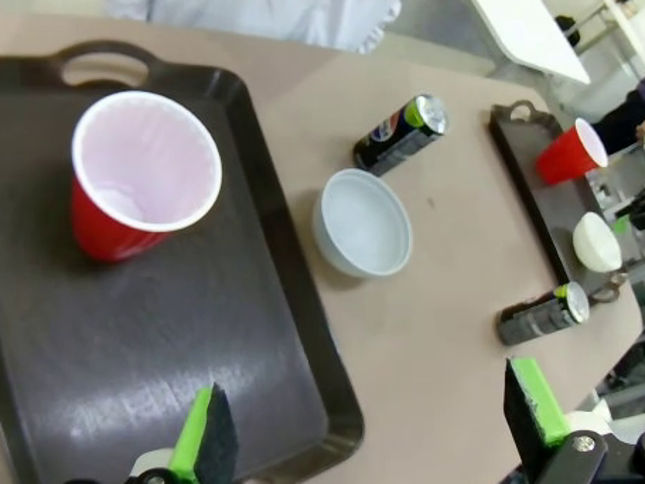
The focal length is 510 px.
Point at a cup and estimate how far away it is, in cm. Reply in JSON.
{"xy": [147, 160], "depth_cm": 36.9}
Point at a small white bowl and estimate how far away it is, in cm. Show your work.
Location: (361, 221)
Edge pixels: (324, 190), (400, 266)
Size in the image = sqrt((400 - 324)^2 + (266 - 190)^2) = 107 px
Real size: about 10.8 cm
Distance from the camera = focal length * real size / size in the image = 510 * 10.8 / 107 = 51.5 cm
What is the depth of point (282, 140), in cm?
54.4
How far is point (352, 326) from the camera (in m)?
0.491
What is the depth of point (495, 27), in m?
1.254
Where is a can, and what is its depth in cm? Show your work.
Location: (420, 122)
Edge pixels: (387, 119), (414, 154)
Size in the image = sqrt((414 - 387)^2 + (154 - 119)^2) = 44 px
Real size: about 4.9 cm
Distance from the camera = focal length * real size / size in the image = 510 * 4.9 / 44 = 56.8 cm
